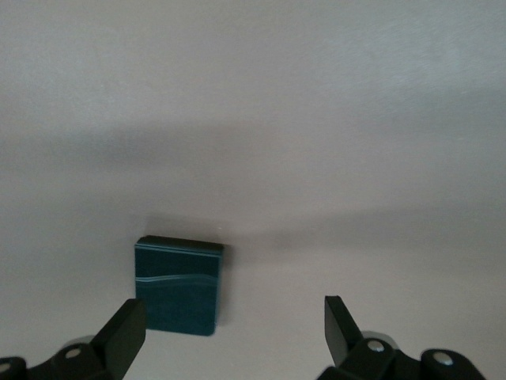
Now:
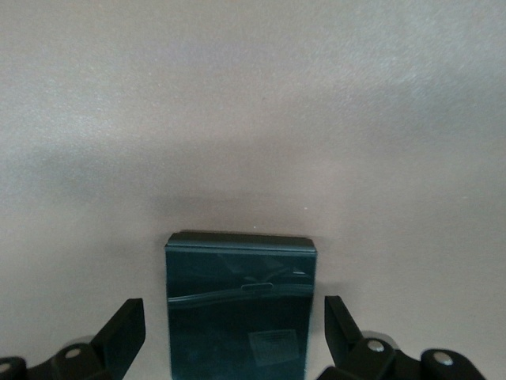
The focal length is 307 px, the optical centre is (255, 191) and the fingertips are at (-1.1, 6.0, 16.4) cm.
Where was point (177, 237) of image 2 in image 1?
[142, 240]
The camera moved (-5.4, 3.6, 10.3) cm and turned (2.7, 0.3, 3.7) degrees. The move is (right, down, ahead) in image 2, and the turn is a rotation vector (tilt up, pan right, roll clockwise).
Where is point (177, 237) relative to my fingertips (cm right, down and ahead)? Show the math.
Same point in image 1: (142, 240)
Lens distortion: small
Without the rotation = (142, 240) rotated by (-2.7, -0.3, -3.7) degrees = (143, 262)
Shift in x = 143 - 177 = -34 px
Pixels from centre = 143 - 255 = -112 px
Depth = (focal length * move right - pixels from centre * move ahead) / shift = (307 * (-5.4) - (-112) * 10.3) / (-34) = (-1657.8 - (-1153.6)) / (-34) = -504.2 / (-34) = 14.8 cm
Right of the camera = (x - centre x) * depth / focal length = (177 - 255) * 14.8 / 307 = -3.8 cm
Down from the camera = (y - centre y) * depth / focal length = (237 - 191) * 14.8 / 307 = 2.2 cm
Offset = (right, down, depth) - fingertips = (-3.8, 2.2, 14.8) - (-1.1, 6.0, 16.4) = (-2.7, -3.8, -1.6) cm
Between the fingers? no
